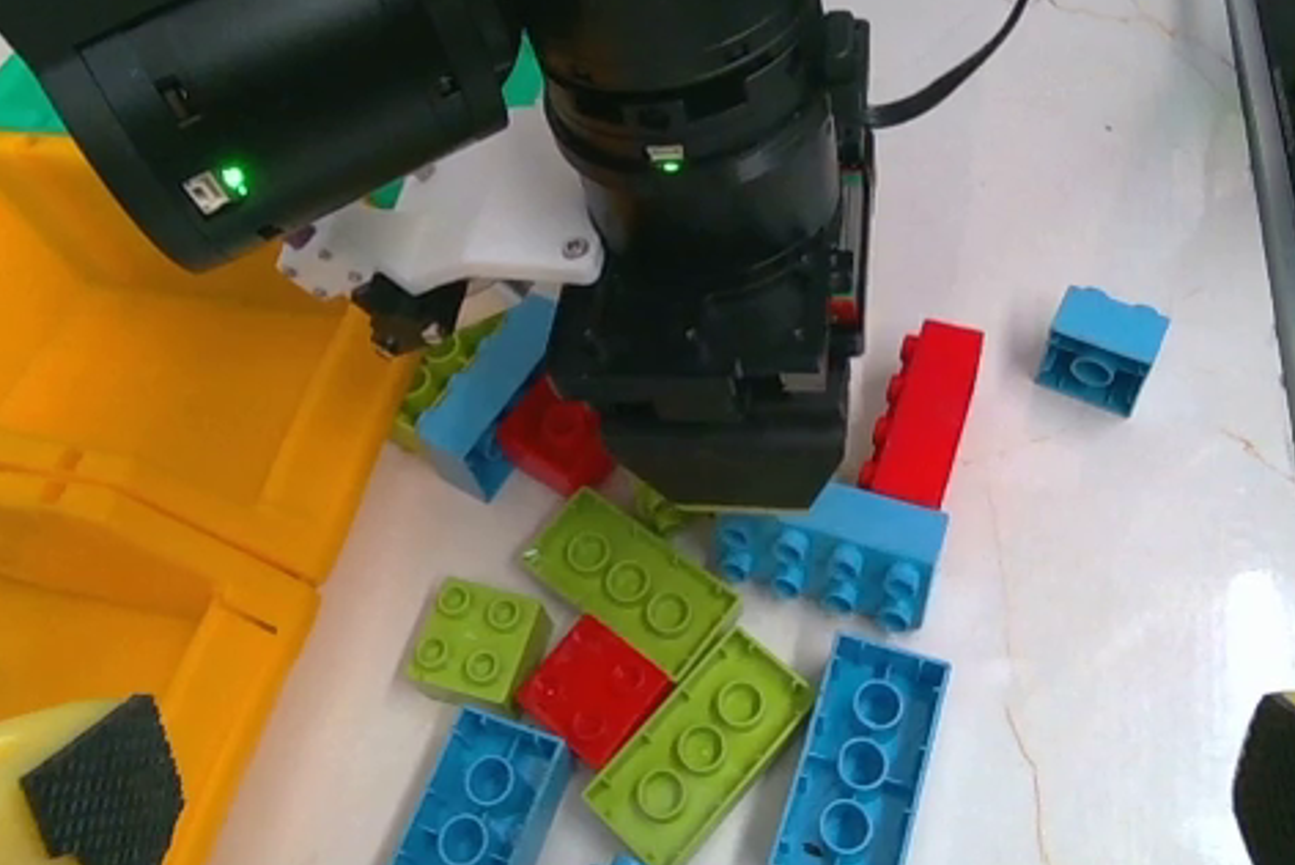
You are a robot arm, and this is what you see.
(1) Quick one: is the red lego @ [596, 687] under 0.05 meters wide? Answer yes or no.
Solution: yes
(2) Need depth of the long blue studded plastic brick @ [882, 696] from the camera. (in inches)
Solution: 11.4
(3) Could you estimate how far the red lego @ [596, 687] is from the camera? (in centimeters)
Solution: 30.0
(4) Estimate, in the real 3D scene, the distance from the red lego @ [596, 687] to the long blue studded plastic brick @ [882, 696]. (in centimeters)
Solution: 7.8
